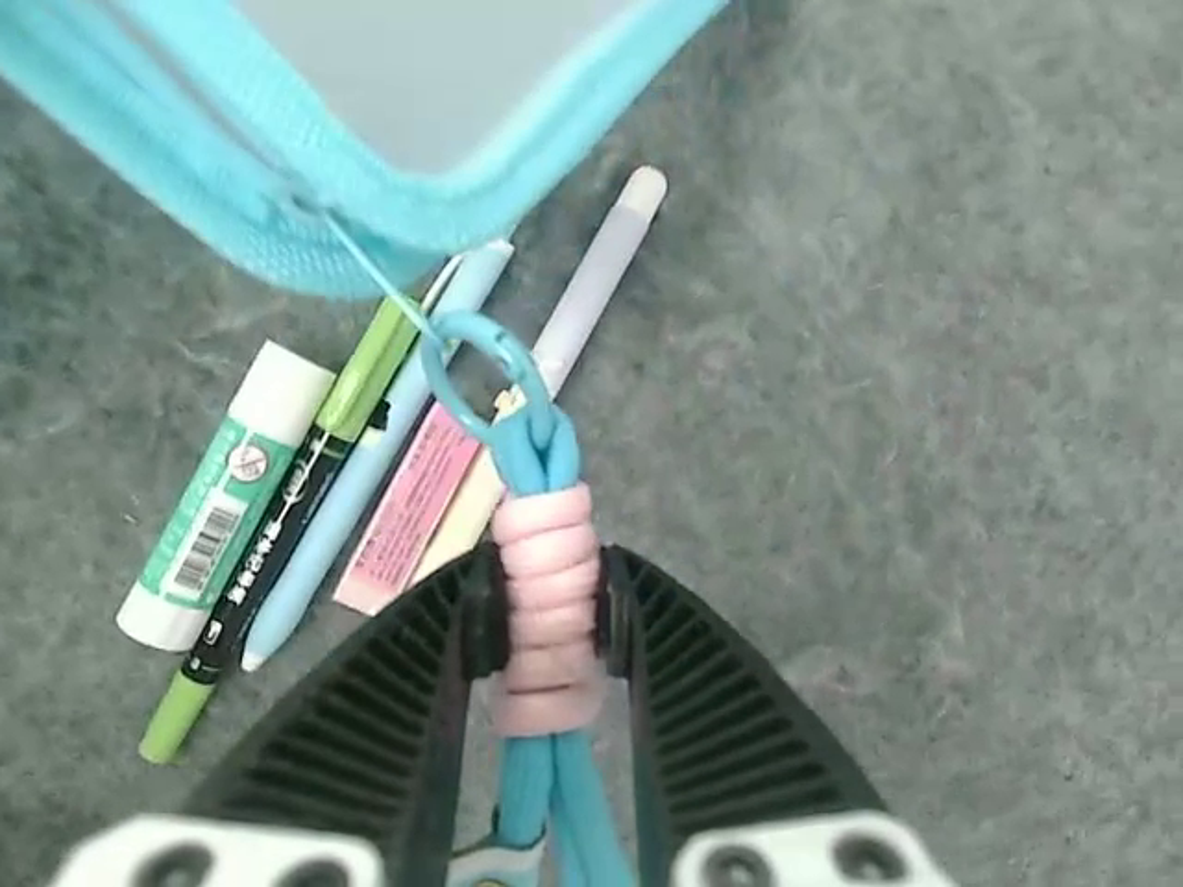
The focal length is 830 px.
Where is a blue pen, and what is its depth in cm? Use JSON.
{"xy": [372, 464], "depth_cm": 23.3}
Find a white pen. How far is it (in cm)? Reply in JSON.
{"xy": [594, 278], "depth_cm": 23.7}
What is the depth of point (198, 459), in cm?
22.8
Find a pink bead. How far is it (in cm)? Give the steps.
Position in the image: (548, 557)
Endpoints: (545, 496), (550, 733)
Size in pixels = sqrt((550 - 545)^2 + (733 - 496)^2) = 237 px
Actual size ≈ 3.6 cm
Depth = focal length * actual size / size in pixels = 830 * 3.6 / 237 = 12.6 cm
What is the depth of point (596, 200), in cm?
24.4
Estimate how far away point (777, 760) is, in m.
0.090
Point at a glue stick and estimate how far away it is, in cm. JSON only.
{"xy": [204, 510], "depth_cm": 22.0}
